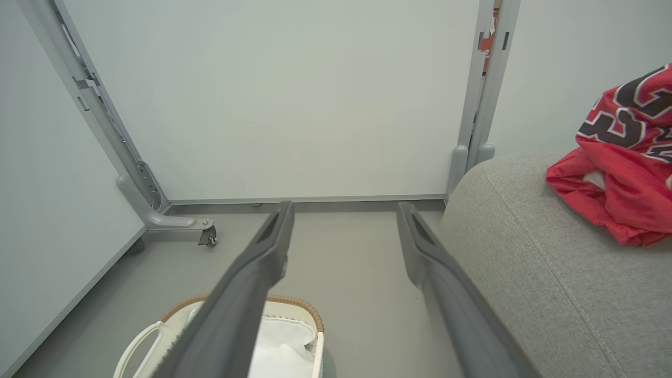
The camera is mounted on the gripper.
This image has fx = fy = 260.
camera depth of point (564, 177) - 11.6 inches.
depth of point (66, 49) - 23.2 inches.
distance camera to point (227, 158) - 30.9 inches.
point (574, 70) depth value - 22.3 inches.
extra depth of point (329, 73) over the cushion at (525, 273) - 14.0 inches.
point (548, 97) depth value - 23.8 inches.
